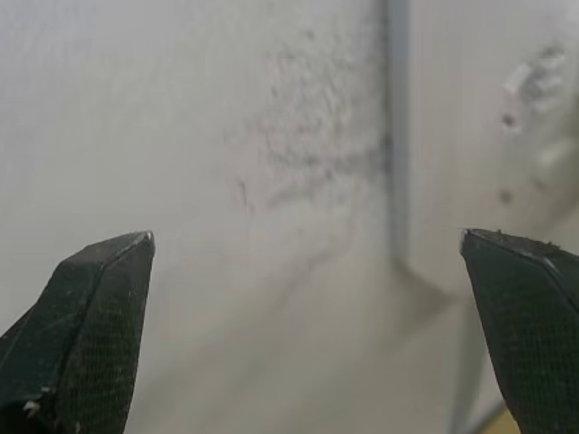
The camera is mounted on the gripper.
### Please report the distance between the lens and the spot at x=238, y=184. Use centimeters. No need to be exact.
about 14 cm

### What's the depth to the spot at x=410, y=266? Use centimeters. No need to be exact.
about 18 cm

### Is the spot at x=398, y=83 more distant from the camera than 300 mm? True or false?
false

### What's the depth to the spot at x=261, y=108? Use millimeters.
about 131 mm

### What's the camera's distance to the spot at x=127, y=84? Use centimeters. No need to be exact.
about 11 cm

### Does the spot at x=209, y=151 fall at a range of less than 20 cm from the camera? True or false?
true

